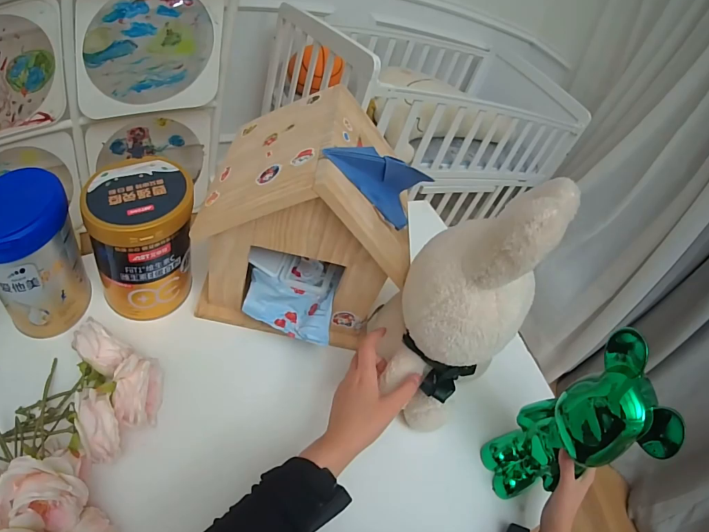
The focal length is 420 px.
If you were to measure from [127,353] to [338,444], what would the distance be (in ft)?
0.828

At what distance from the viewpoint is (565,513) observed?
0.392m

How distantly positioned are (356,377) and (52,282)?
36.4cm

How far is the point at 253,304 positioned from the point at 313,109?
0.247 m

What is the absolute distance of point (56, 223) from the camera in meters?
0.361

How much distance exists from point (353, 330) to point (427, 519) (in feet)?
0.854

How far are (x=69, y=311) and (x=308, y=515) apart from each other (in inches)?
15.00

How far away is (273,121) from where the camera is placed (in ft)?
1.723

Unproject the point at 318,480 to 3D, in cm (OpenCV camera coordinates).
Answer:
(-3.2, 20.2, 36.2)

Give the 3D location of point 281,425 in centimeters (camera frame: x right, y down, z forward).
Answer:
(-7.9, 17.2, 43.1)

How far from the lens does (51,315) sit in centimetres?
42.0

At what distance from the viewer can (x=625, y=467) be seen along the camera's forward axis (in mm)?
1554

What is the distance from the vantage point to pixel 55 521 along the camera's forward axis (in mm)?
257

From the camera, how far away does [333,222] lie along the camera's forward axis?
0.415 meters

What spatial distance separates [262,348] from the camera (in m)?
0.520

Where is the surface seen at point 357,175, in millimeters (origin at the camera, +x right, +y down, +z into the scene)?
(4, -91, 420)

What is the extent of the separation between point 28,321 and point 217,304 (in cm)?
25.0

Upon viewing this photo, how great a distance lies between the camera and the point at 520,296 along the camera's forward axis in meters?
0.383
